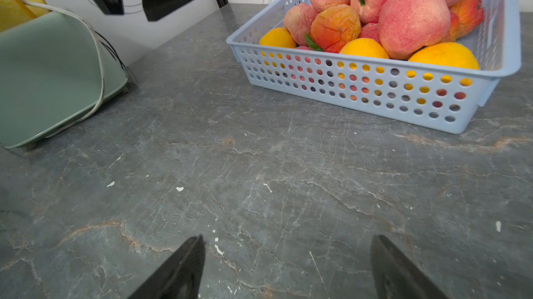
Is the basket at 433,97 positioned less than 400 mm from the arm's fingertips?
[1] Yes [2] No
1
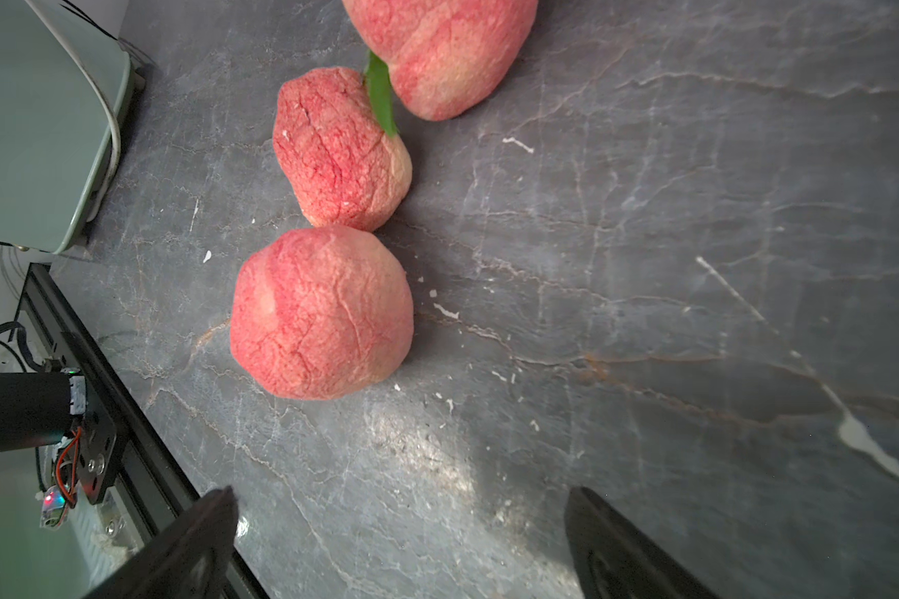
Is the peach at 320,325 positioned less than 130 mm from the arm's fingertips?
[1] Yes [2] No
1
